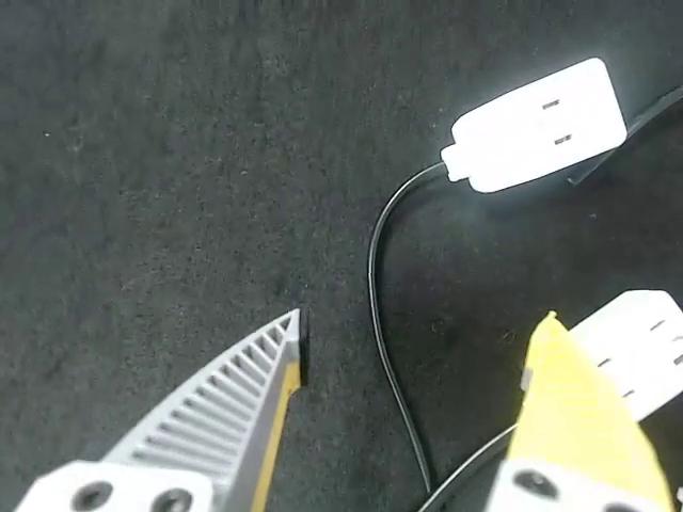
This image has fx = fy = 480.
[request] How wide does the hand have to open to take the free socket?
[reply] 1.2 inches.
